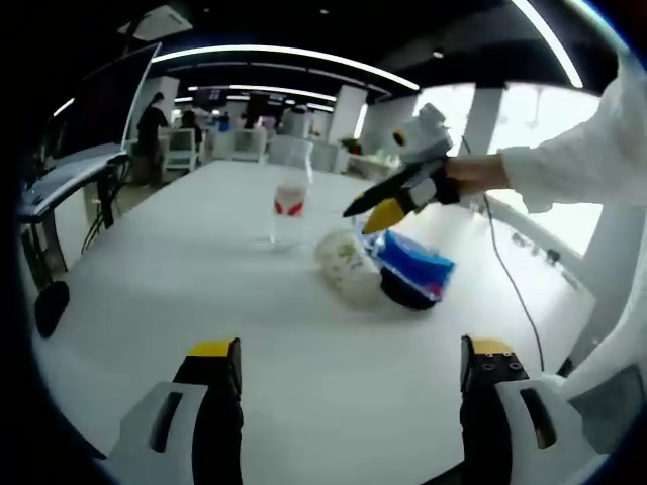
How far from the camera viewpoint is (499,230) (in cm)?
111.2

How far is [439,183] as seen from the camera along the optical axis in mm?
268

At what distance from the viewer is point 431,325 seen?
0.881ft

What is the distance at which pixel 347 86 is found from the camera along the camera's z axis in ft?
14.37

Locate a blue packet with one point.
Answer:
(413, 266)

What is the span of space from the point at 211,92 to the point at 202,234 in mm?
3444

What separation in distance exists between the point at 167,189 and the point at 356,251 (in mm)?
597

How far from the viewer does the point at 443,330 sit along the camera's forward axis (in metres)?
0.26

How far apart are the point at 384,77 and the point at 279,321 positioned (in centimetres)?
543.0

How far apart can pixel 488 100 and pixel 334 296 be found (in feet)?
11.31

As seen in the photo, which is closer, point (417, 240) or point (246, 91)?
point (417, 240)

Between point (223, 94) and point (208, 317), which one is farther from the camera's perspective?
point (223, 94)

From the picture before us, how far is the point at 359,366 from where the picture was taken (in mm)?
194

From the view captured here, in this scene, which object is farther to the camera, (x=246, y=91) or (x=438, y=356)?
(x=246, y=91)

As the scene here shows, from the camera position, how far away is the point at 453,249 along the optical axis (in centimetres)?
55.7

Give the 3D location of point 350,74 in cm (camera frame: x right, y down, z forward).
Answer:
(13.9, -404.0, 375.9)

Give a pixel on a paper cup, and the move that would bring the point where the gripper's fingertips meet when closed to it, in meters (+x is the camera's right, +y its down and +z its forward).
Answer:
(347, 266), offset (0.006, -0.029, 0.140)

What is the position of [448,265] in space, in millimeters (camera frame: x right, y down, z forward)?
(161, 25, 305)

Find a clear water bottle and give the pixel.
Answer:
[289, 206]

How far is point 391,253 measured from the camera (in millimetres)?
330

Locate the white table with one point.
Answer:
(151,274)
